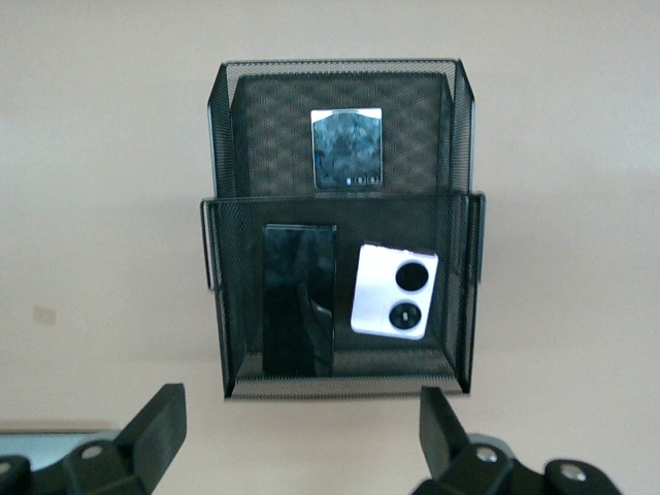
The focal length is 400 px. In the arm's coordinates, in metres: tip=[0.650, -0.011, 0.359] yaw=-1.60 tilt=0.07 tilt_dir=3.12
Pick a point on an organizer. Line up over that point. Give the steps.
Organizer: at (219, 155)
Spot straight below the gripper: (319, 267)
Offset right in the picture ≈ -0.096 m
Offset up in the picture ≈ 0.109 m
Picture right, in the arm's axes = (cos(yaw), sin(yaw)) = (cos(-1.60), sin(-1.60)) = (-0.029, -1.000)
Picture up, in the arm's axes = (-sin(yaw), cos(yaw)) = (1.000, -0.029)
Move = offset right × picture right + offset up × picture up = -0.096 × (-0.029, -1.000) + 0.109 × (1.000, -0.029) = (0.112, 0.093) m
Goal = tip + move = (0.650, -0.011) + (0.112, 0.093) = (0.762, 0.082) m
Distance to move = √(0.112² + 0.093²) = 0.146 m
Lined up already (within 0.02 m)? 0.146 ≥ 0.02, so no
